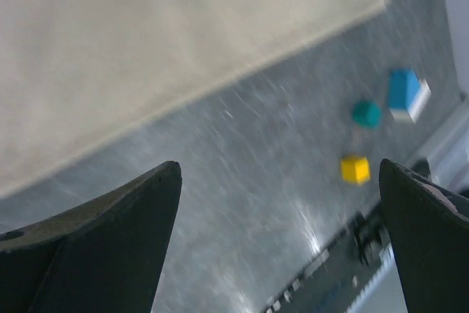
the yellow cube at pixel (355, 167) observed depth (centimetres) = 44
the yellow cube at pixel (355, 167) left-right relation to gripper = right
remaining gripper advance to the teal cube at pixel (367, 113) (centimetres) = 21
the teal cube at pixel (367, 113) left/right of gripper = right
